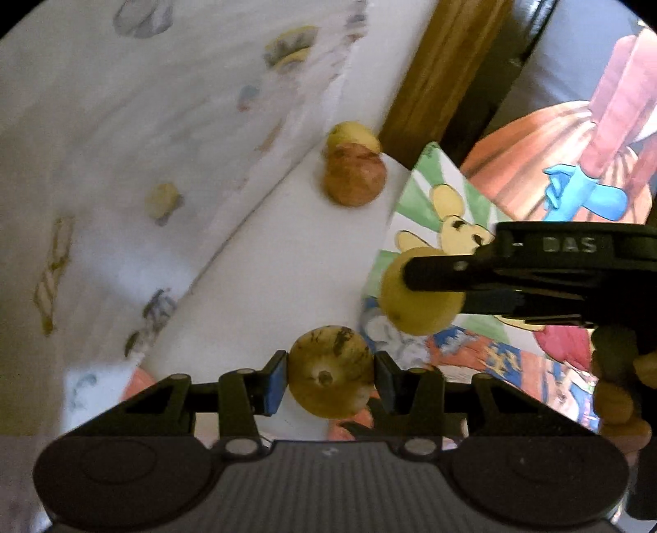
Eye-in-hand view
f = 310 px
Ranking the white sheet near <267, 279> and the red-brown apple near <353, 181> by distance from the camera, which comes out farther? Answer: The red-brown apple
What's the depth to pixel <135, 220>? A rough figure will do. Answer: 0.08 m
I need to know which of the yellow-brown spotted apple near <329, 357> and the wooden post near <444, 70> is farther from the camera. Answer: The wooden post
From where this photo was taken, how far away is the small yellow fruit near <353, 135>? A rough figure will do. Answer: 0.30 m
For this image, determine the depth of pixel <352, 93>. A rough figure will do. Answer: 0.32 m
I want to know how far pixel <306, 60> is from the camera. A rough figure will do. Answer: 0.12 m
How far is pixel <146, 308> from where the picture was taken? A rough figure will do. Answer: 0.11 m
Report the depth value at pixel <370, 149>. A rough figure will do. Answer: 0.30 m
